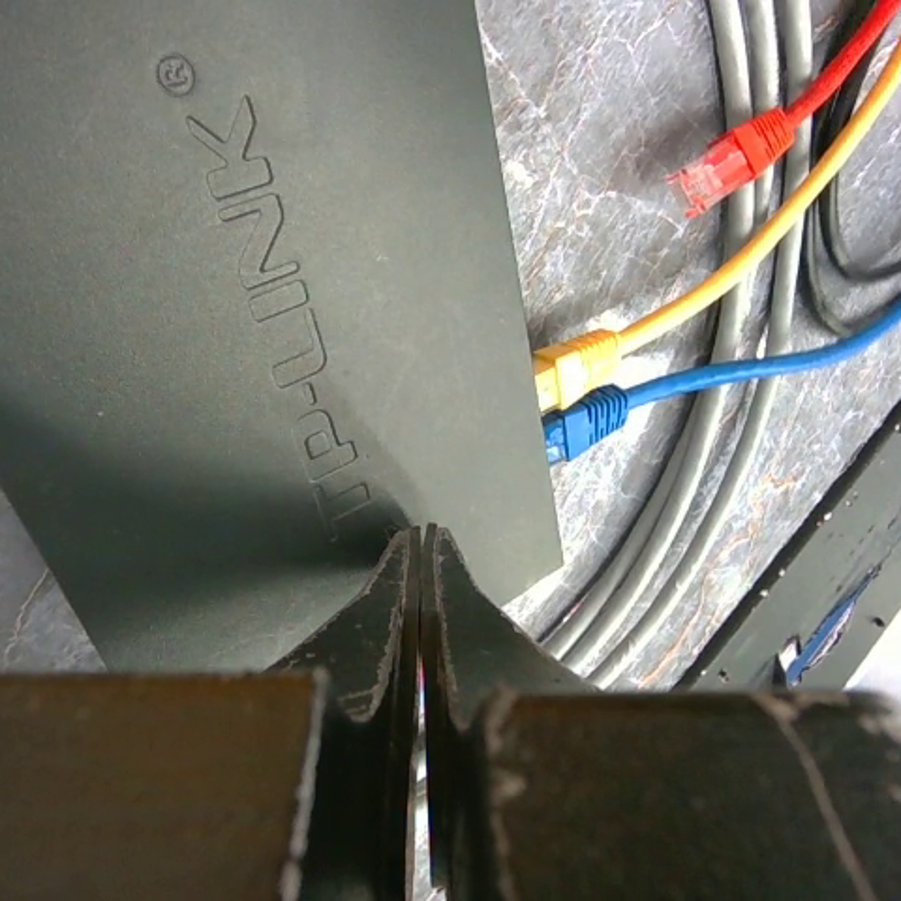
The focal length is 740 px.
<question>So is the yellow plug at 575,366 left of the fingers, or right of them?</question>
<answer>Going by the photo, right.</answer>
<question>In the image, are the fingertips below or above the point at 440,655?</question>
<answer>The fingertips appear above the point at 440,655 in the image.</answer>
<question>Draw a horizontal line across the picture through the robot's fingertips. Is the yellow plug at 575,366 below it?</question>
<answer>No.</answer>
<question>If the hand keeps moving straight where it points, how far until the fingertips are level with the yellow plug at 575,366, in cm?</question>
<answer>Estimated 4.7 cm.</answer>
